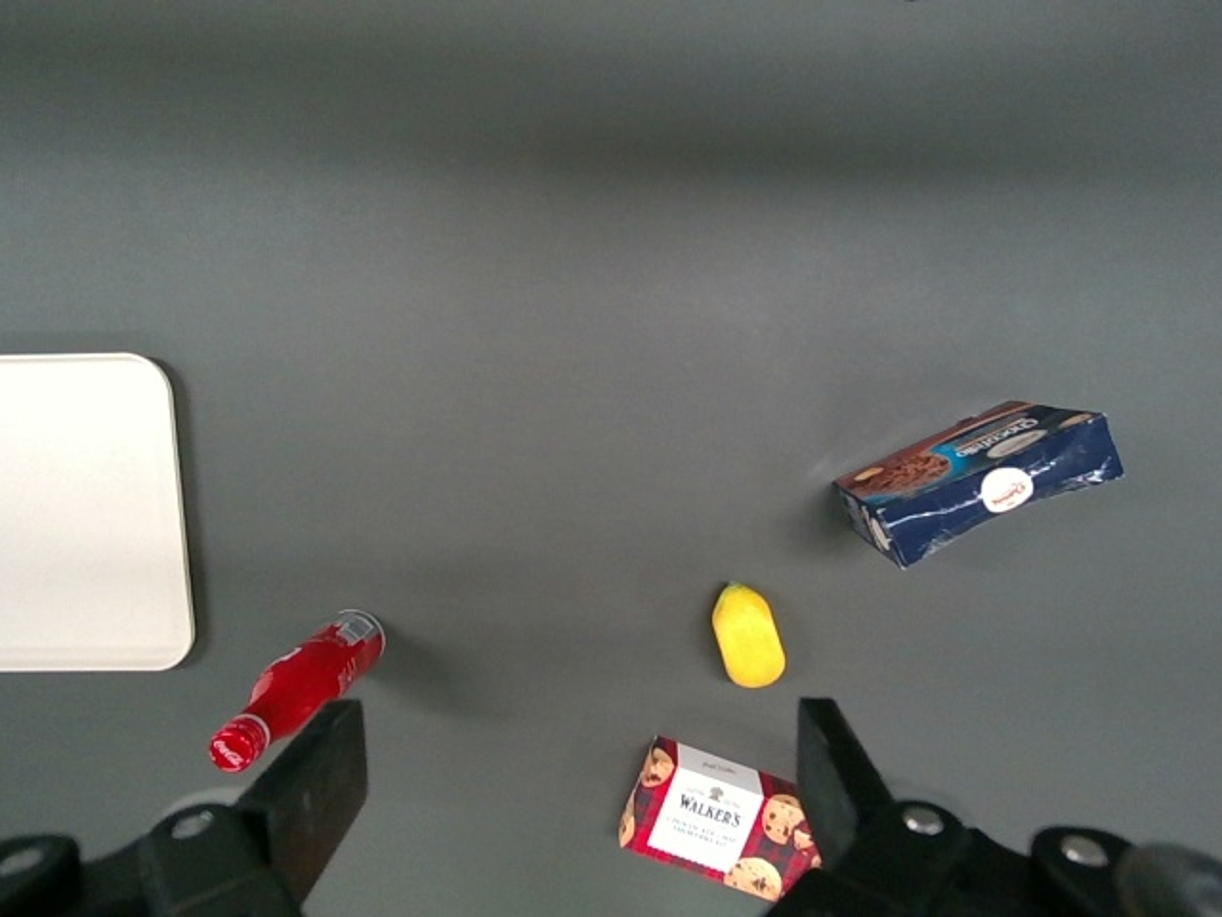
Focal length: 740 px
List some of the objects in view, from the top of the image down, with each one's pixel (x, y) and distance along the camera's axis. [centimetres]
1. blue cookie box: [905, 530], 48.7 cm
2. white tray: [94, 574], 61.9 cm
3. yellow mango: [743, 625], 55.9 cm
4. red soda bottle: [294, 686], 49.9 cm
5. red cookie box: [730, 824], 58.7 cm

